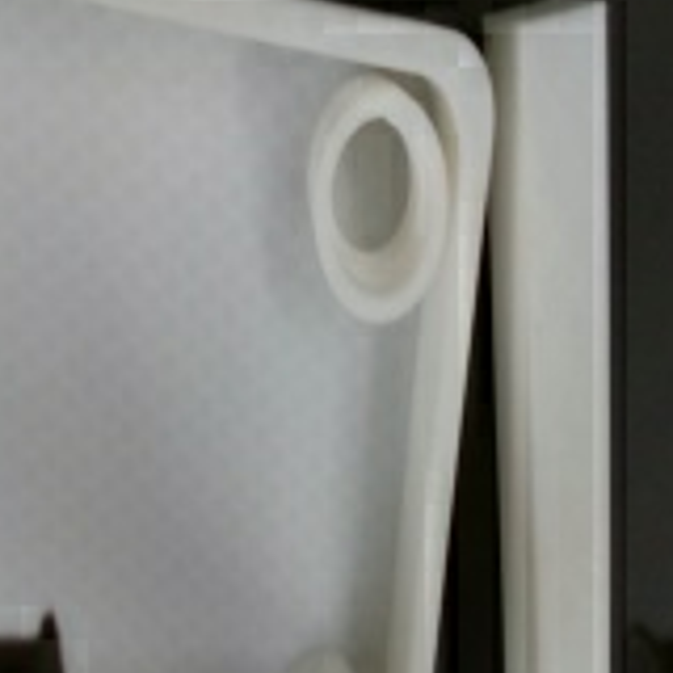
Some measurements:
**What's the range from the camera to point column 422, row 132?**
around 16.3 centimetres

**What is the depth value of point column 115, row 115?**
around 18.0 centimetres

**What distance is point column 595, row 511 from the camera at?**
around 18.3 centimetres

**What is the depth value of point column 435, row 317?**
around 19.6 centimetres

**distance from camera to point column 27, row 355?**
around 18.9 centimetres

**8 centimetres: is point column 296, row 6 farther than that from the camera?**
yes

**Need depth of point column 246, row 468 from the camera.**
around 20.1 centimetres

